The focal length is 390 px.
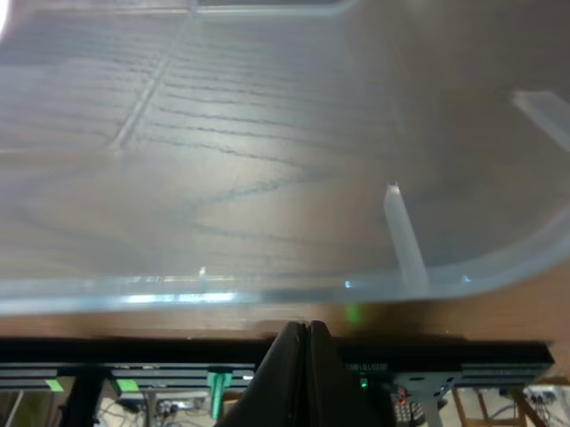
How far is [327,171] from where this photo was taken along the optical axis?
8.90 inches

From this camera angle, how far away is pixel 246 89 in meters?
0.19

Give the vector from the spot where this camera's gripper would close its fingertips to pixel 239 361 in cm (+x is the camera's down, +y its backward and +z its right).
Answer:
(10.2, -26.3, -4.6)

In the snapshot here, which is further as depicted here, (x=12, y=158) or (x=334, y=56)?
(x=12, y=158)

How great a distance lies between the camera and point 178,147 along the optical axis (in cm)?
21.2

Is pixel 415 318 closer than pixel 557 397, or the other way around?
pixel 415 318

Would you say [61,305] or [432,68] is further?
[61,305]

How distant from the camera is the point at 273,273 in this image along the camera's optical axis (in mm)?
291

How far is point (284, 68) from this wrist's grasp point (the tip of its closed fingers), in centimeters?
13.6

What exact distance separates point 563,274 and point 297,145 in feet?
0.84

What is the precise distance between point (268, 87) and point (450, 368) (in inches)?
12.65

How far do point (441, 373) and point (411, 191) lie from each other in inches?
8.83

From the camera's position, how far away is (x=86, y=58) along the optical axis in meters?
0.18

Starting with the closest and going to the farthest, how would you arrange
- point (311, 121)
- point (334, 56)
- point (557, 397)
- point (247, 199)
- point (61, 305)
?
1. point (334, 56)
2. point (311, 121)
3. point (247, 199)
4. point (61, 305)
5. point (557, 397)

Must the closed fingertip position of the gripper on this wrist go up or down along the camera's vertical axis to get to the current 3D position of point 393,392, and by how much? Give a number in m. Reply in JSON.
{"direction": "down", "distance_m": 0.125}

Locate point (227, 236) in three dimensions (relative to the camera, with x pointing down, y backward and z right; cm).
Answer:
(1.6, -26.2, -3.8)

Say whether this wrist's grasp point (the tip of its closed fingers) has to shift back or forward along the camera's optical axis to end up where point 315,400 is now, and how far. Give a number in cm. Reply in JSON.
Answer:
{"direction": "back", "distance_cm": 3.1}

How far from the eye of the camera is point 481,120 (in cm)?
20.5

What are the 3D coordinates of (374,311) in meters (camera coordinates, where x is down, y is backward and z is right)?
(0.085, -0.333, 0.078)

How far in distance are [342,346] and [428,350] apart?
83 mm

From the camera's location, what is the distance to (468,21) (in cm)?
16.9

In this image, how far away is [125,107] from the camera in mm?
195

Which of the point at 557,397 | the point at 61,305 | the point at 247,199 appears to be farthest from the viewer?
the point at 557,397

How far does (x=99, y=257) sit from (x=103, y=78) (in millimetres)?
137

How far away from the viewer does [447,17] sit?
6.62 inches

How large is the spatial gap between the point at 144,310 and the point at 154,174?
0.14 metres

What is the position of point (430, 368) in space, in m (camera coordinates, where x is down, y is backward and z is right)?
(0.148, -0.361, 0.139)
